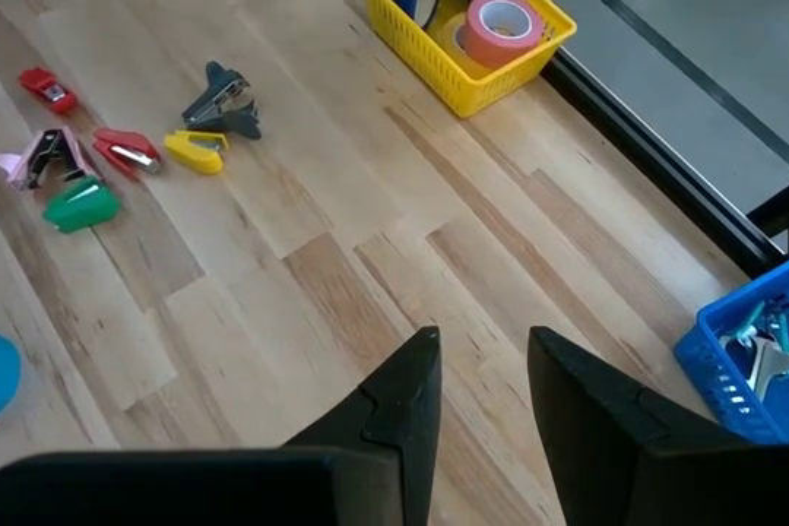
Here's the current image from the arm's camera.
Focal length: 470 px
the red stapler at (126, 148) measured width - 0.029 m.
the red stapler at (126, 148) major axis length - 0.042 m.
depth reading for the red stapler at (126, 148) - 0.324 m.
